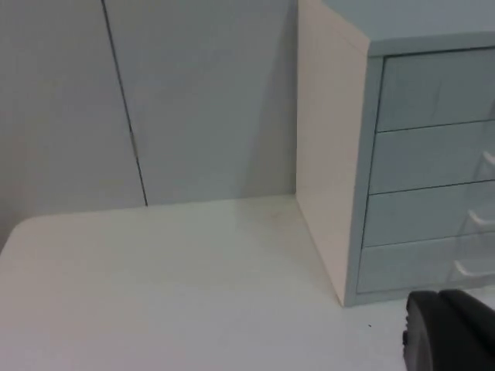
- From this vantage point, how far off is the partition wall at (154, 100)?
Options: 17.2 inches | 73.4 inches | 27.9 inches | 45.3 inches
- 27.9 inches
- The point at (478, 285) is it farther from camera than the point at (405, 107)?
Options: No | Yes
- Yes
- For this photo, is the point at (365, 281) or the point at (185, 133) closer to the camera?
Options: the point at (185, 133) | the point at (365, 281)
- the point at (365, 281)
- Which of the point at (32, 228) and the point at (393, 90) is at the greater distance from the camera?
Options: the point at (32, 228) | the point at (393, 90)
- the point at (32, 228)
